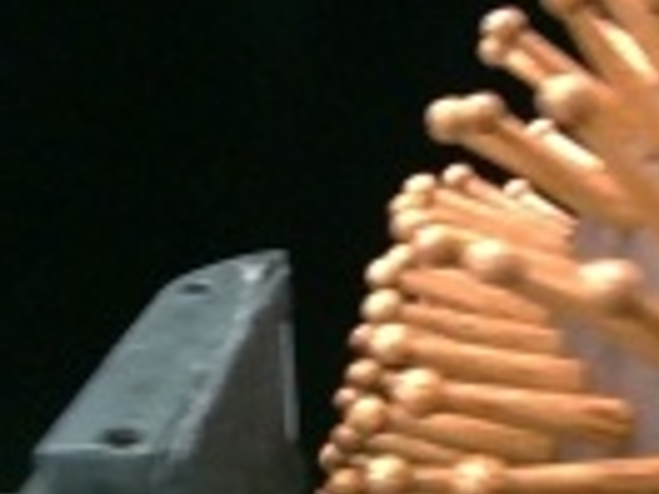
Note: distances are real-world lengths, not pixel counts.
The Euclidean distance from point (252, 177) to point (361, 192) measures 0.15 meters.
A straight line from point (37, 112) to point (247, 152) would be 0.25 meters long.
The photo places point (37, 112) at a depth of 1.24 meters.
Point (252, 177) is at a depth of 1.36 meters.
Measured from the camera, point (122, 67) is 1.28 meters away.
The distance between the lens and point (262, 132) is 1.36 meters.
